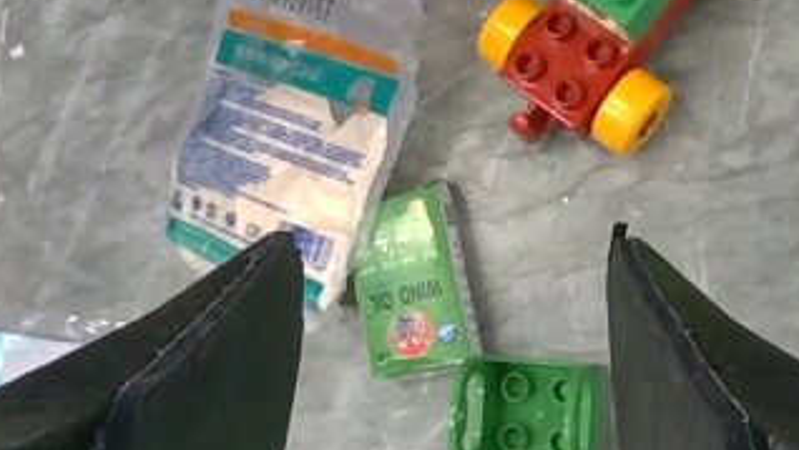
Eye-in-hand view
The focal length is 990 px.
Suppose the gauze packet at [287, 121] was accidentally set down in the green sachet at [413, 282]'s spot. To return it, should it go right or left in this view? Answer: Left.
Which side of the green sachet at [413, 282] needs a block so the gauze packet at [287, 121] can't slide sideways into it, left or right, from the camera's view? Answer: Left.
